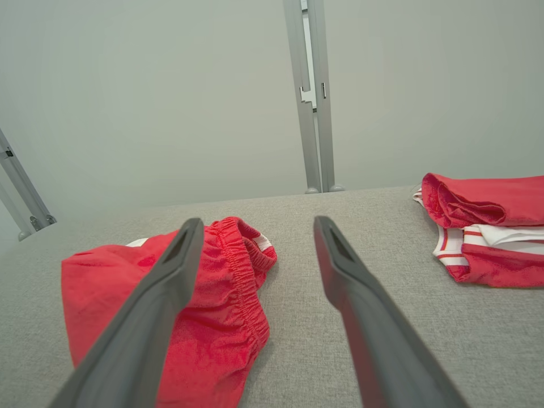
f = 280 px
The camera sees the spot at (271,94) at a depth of 0.67 meters.
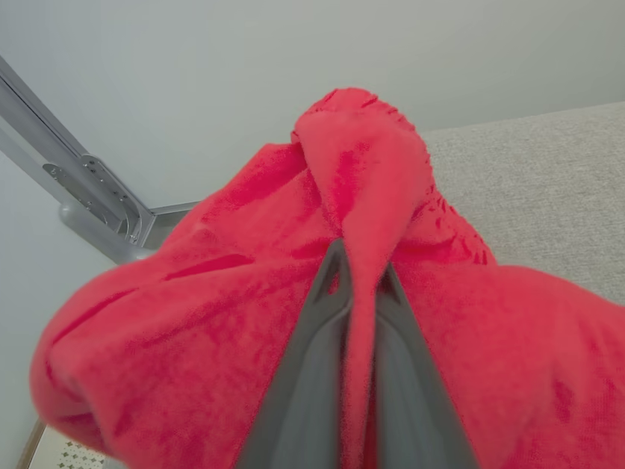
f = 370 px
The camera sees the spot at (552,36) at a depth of 0.45 meters.
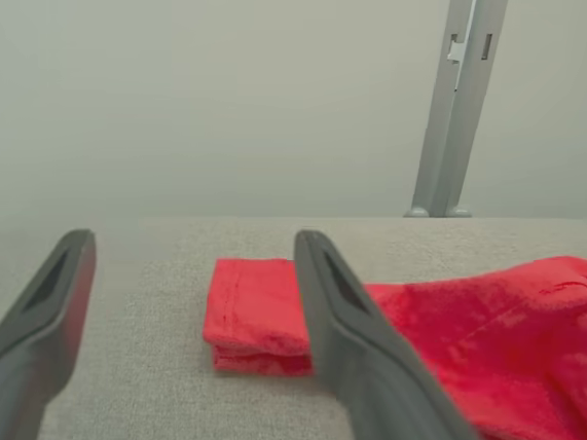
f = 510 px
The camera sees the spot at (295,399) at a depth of 0.28 meters.
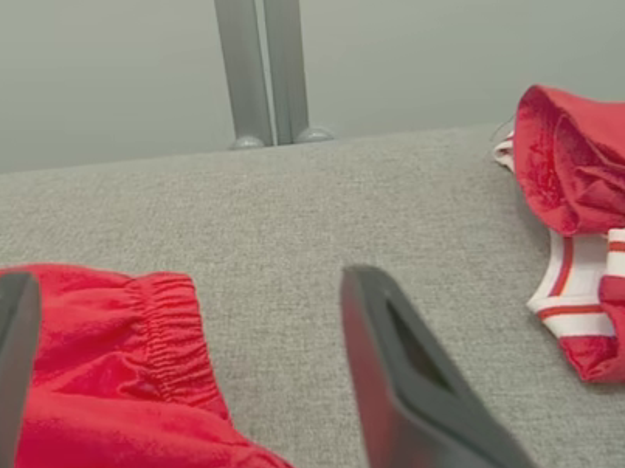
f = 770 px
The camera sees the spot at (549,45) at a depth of 0.73 meters.
